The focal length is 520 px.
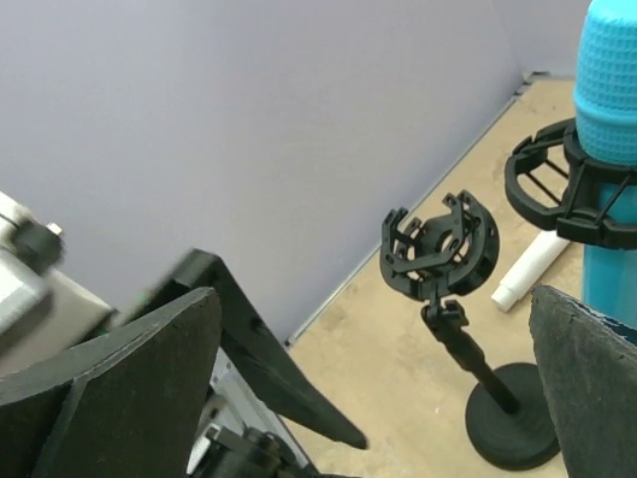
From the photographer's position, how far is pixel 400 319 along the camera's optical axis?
2.311ft

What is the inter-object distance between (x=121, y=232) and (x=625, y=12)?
2.189ft

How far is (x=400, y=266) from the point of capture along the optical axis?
43.5cm

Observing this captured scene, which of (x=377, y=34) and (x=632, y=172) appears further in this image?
(x=377, y=34)

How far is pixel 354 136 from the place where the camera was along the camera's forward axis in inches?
32.93

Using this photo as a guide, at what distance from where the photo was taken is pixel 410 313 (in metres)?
0.70

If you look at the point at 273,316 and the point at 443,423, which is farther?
the point at 273,316

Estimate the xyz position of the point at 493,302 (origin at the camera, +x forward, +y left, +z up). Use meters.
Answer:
(0.624, -0.215, -0.079)

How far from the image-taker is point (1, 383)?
0.277ft

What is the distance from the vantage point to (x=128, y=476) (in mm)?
97

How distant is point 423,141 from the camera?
0.90m

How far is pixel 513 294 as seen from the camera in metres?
0.59

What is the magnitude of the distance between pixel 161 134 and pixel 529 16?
2.043 ft

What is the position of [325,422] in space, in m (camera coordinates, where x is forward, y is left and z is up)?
(0.256, -0.004, -0.089)

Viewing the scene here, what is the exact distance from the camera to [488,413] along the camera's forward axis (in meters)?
0.52

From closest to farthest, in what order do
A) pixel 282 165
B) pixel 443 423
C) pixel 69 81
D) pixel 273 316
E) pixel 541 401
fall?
pixel 541 401
pixel 443 423
pixel 69 81
pixel 282 165
pixel 273 316

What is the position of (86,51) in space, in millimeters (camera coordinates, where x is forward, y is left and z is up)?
(646, 273, 222)

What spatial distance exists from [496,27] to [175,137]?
1.949 ft

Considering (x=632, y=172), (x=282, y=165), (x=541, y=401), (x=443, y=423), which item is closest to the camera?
(x=632, y=172)

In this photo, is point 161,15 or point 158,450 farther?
point 161,15

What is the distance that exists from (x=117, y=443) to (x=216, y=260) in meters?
0.17

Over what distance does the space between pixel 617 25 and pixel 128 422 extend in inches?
7.38

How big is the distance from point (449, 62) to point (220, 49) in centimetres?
39.5
